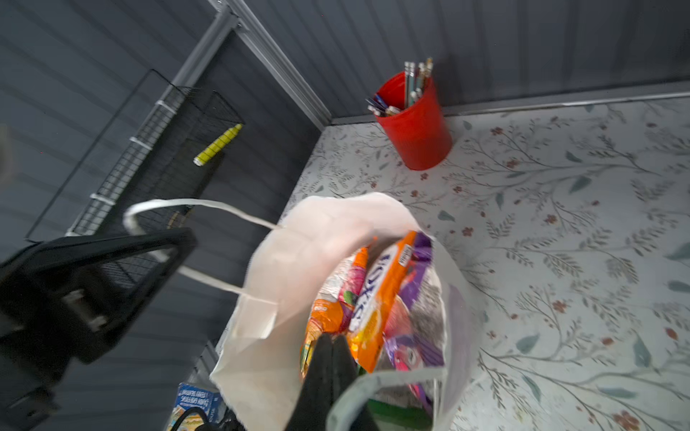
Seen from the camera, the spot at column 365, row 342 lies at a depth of 20.2 cm.
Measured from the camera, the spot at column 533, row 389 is 28.9 cm away.
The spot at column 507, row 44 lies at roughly 40.4 cm from the camera.
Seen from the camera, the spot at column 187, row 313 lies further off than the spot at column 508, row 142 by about 21.2 cm.
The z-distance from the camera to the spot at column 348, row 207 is 23.8 cm.
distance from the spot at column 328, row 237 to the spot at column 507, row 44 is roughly 43.9 cm
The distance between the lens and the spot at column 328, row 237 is 26.1 cm.
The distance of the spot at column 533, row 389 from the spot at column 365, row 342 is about 25.1 cm.
